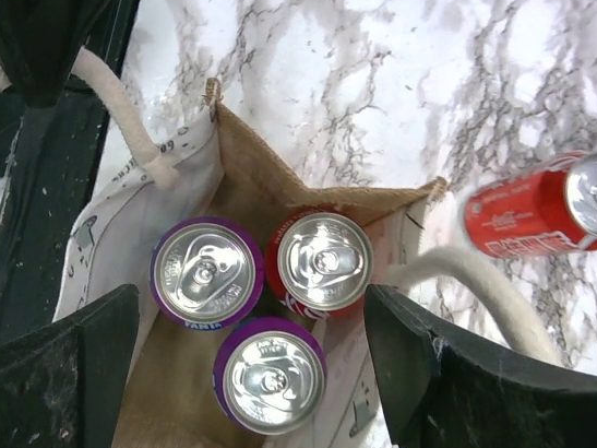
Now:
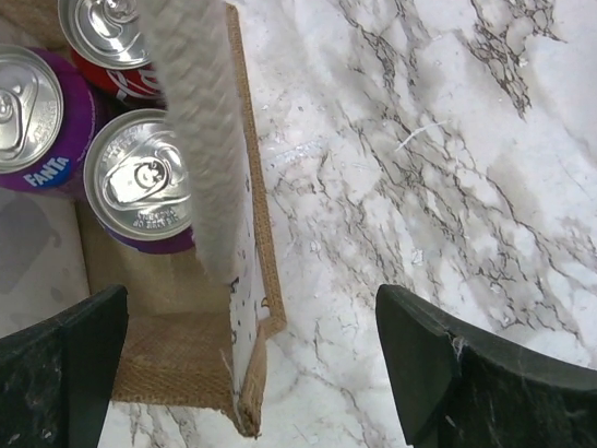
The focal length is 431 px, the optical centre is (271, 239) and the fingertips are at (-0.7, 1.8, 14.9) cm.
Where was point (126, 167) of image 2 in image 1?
[261, 367]
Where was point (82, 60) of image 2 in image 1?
[276, 275]
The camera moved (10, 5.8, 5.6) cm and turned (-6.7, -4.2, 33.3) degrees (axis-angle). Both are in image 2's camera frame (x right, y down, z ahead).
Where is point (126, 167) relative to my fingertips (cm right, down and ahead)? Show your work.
Same point in image 1: (261, 367)
Lens distortion: small
Without the rotation = (261, 367) rotated by (6.7, 4.2, -33.3) degrees = (347, 293)
Shift in x = 347 - 126 = 221 px
Pixels from centre = 347 - 271 = 76 px
Depth = (focal length × move right - pixels from centre × move ahead) / shift = (431 × 10 - 76 × 5.6) / 221 = (4310 - 425.6) / 221 = 3884.4 / 221 = 17.6 cm
Right of the camera = (x - centre x) × depth / focal length = (126 - 271) × 17.6 / 431 = -5.9 cm
Down from the camera = (y - centre y) × depth / focal length = (167 - 239) × 17.6 / 431 = -2.9 cm
From the fingertips = (right, down, depth) - fingertips = (-5.9, -2.9, 17.6) - (-0.7, 1.8, 14.9) = (-5.2, -4.7, 2.7) cm
Would the fingertips close on that exact spot? no
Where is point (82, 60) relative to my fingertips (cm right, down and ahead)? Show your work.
Same point in image 1: (276, 275)
Lens distortion: small
Without the rotation = (276, 275) rotated by (6.7, 4.2, -33.3) degrees = (311, 210)
Shift in x = 311 - 82 = 229 px
Pixels from centre = 311 - 271 = 40 px
Depth = (focal length × move right - pixels from centre × move ahead) / shift = (431 × 10 - 40 × 5.6) / 229 = (4310 - 224) / 229 = 4086 / 229 = 17.8 cm
Right of the camera ≈ -8.0 cm
Down from the camera ≈ -7.5 cm
From the fingertips = (right, down, depth) - fingertips = (-8.0, -7.5, 17.8) - (-0.7, 1.8, 14.9) = (-7.3, -9.3, 2.9) cm
Would the fingertips close on that exact spot? no
